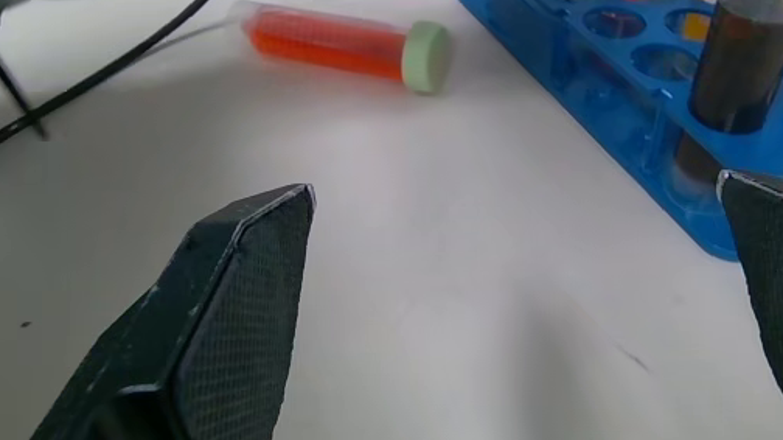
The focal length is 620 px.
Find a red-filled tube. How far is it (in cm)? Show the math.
Position in the image: (342, 44)
Edge pixels: (250, 41), (448, 60)
Apparent size = √((448 − 250)² + (60 − 41)²) = 199 px
Physical size ≈ 10.2 cm
Distance from the camera = focal length × physical size / apparent size = 620 × 10.2 / 199 = 31.8 cm
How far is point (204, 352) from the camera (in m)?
0.062
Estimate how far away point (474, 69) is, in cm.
31.1
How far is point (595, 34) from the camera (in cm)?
24.8
